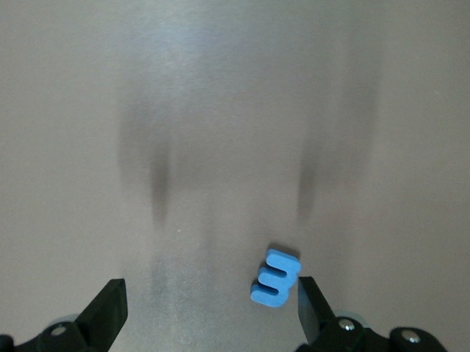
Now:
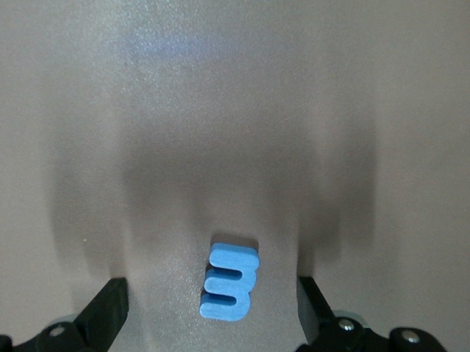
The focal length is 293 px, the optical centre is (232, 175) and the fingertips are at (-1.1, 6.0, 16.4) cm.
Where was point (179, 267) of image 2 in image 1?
[241, 261]
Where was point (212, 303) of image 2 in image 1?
[261, 292]
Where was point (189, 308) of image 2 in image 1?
[243, 292]
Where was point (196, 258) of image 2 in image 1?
[254, 257]
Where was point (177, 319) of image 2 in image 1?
[232, 299]
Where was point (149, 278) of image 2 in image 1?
[216, 266]
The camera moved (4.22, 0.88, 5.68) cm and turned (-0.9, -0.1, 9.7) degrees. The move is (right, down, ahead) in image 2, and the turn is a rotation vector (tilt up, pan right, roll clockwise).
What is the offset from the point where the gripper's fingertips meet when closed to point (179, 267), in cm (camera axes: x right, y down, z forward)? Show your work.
Match in image 1: (241, 261)
Lens distortion: small
Corrected for the turn = (241, 261) rotated by (0.9, 0.1, -9.7) degrees = (255, 253)
Shift in x = 255 − 179 = 76 px
Pixels from centre = 255 − 232 = 23 px
Depth = (focal length × move right − pixels from centre × move ahead) / shift = (293 × 4.22 − 23 × 5.68) / 76 = (1236.46 − 130.64) / 76 = 1105.82 / 76 = 14.6 cm
Right of the camera = (x − centre x) × depth / focal length = (179 − 232) × 14.6 / 293 = -2.6 cm
Down from the camera = (y − centre y) × depth / focal length = (267 − 175) × 14.6 / 293 = 4.6 cm
From the fingertips = (right, down, depth) − fingertips = (-2.6, 4.6, 14.6) − (-1.1, 6.0, 16.4) = (-1.5, -1.4, -1.8) cm
Is that point where the fingertips would close? maybe
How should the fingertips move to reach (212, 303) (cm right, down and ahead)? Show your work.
Match in image 1: (261, 292)
Lens distortion: small
Corrected for the turn = (261, 292) rotated by (0.9, 0.1, -9.7) degrees = (280, 280)
Shift in x = 280 − 212 = 68 px
Pixels from centre = 280 − 232 = 48 px
Depth = (focal length × move right − pixels from centre × move ahead) / shift = (293 × 4.22 − 48 × 5.68) / 68 = (1236.46 − 272.64) / 68 = 963.82 / 68 = 14.2 cm
Right of the camera = (x − centre x) × depth / focal length = (212 − 232) × 14.2 / 293 = -1.0 cm
Down from the camera = (y − centre y) × depth / focal length = (303 − 175) × 14.2 / 293 = 6.2 cm
From the fingertips = (right, down, depth) − fingertips = (-1.0, 6.2, 14.2) − (-1.1, 6.0, 16.4) = (0.1, 0.2, -2.2) cm
Is that point where the fingertips would close? yes
